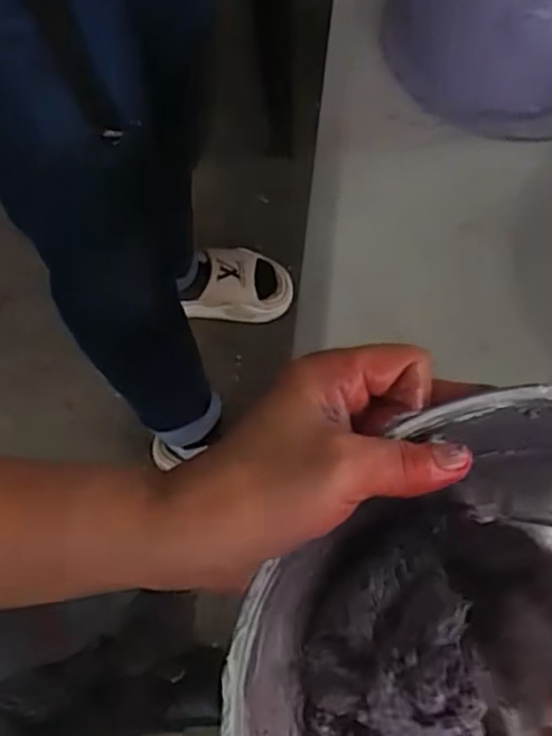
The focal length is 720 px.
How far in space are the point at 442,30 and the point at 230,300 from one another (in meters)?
0.768

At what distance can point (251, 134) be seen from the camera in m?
1.504

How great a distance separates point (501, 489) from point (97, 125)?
1.483 feet

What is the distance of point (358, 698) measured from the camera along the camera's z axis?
0.973ft

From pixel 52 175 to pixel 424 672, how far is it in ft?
1.802

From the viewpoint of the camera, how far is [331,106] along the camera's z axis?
511mm

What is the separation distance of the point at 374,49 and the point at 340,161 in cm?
8.8

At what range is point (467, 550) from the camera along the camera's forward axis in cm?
29.7

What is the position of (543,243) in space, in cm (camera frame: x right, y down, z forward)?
(17.0, -7.9, 44.6)

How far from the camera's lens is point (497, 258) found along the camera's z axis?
0.446m

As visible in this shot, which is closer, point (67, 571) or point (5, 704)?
point (67, 571)

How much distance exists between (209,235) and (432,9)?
976 mm

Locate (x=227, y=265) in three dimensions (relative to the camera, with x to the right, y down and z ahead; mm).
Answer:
(-77, -167, 1183)

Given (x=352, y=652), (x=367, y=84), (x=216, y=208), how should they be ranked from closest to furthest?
1. (x=352, y=652)
2. (x=367, y=84)
3. (x=216, y=208)

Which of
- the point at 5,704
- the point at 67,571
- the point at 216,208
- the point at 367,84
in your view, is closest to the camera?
the point at 67,571

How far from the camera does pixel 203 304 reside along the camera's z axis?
47.09 inches

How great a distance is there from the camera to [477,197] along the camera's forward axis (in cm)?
46.1

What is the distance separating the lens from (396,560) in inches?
11.81

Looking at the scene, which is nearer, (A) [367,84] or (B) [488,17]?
(B) [488,17]

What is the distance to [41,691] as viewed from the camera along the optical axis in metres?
0.419

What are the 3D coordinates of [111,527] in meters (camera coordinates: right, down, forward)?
(-0.056, 0.055, 0.254)

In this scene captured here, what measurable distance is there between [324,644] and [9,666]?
0.159m
